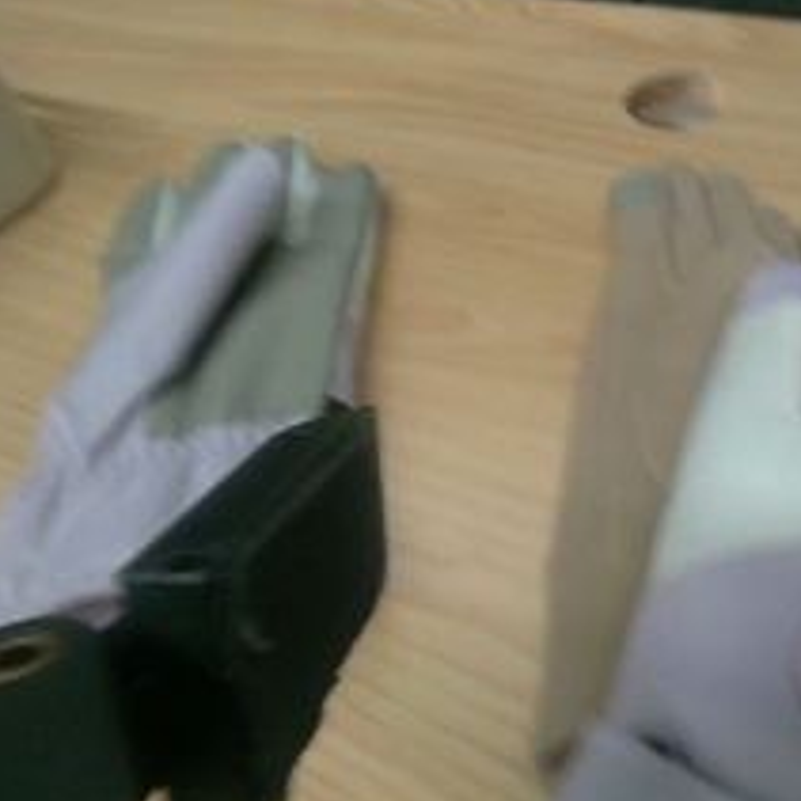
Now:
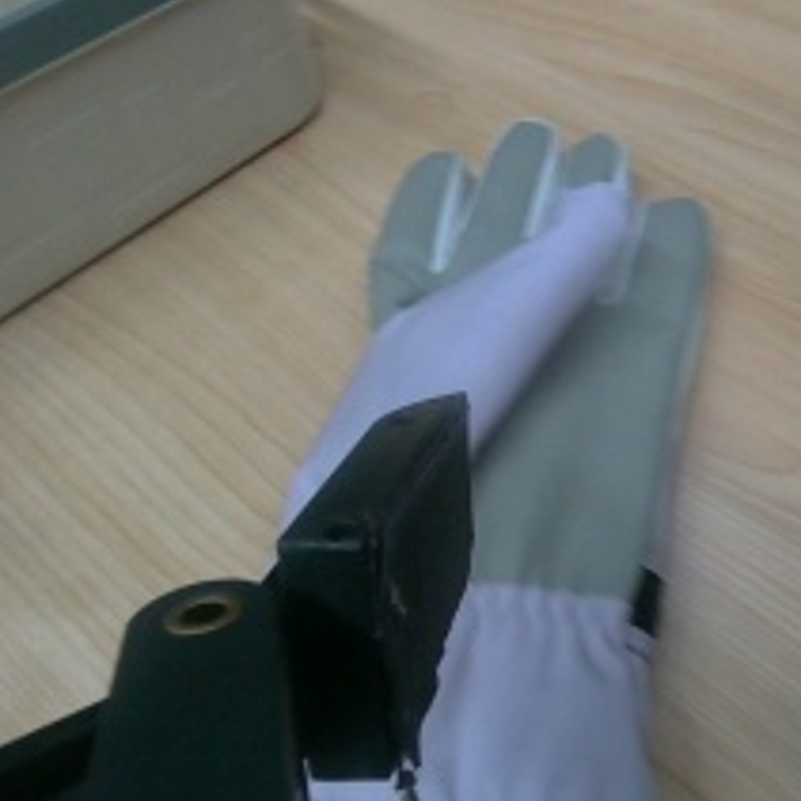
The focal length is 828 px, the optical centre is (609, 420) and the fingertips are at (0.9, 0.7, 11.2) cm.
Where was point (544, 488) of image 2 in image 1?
[244, 367]
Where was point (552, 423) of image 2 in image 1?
[249, 327]
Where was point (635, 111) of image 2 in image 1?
[325, 122]
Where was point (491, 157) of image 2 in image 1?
[194, 171]
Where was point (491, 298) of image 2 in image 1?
[177, 242]
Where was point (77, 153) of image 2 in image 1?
out of view
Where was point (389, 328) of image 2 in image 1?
[109, 294]
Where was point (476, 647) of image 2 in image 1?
[197, 472]
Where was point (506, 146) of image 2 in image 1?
[206, 159]
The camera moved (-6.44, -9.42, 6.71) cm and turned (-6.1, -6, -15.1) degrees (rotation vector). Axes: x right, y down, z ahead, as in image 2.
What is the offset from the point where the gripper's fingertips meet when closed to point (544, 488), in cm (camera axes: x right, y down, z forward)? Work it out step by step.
Match in image 1: (244, 367)
Lens distortion: small
With the camera's turn undone = (244, 367) rotated by (6.1, 6, 15.1) degrees = (374, 201)
Parallax in y = 201 − 488 = -287 px
Pixels from centre = 201 − 420 = -219 px
Depth = (focal length × move down − pixels from centre × move ahead) ÷ parallax = (828 × (-9.42) − (-219) × 6.71) ÷ (-287) = (-7799.76 − (-1469.49)) ÷ (-287) = -6330.27 ÷ (-287) = 22.1 cm
Right of the camera = (x − centre x) × depth ÷ focal length = (544 − 609) × 22.1 ÷ 828 = -1.7 cm
Down from the camera = (y − centre y) × depth ÷ focal length = (488 − 420) × 22.1 ÷ 828 = 1.8 cm
Offset = (right, down, depth) − fingertips = (-1.7, 1.8, 22.1) − (0.9, 0.7, 11.2) = (-2.6, 1.1, 10.9) cm
Between the fingers? no
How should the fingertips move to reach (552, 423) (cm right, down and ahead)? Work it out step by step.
Match in image 1: (249, 327)
Lens distortion: small
With the camera's turn undone = (249, 327) rotated by (6.1, 6, 15.1) degrees = (387, 164)
Parallax in y = 164 − 423 = -259 px
Pixels from centre = 164 − 420 = -256 px
Depth = (focal length × move down − pixels from centre × move ahead) ÷ parallax = (828 × (-9.42) − (-256) × 6.71) ÷ (-259) = (-7799.76 − (-1717.76)) ÷ (-259) = -6082 ÷ (-259) = 23.5 cm
Right of the camera = (x − centre x) × depth ÷ focal length = (552 − 609) × 23.5 ÷ 828 = -1.6 cm
Down from the camera = (y − centre y) × depth ÷ focal length = (423 − 420) × 23.5 ÷ 828 = 0.1 cm
Offset = (right, down, depth) − fingertips = (-1.6, 0.1, 23.5) − (0.9, 0.7, 11.2) = (-2.5, -0.6, 12.3) cm
Between the fingers? no
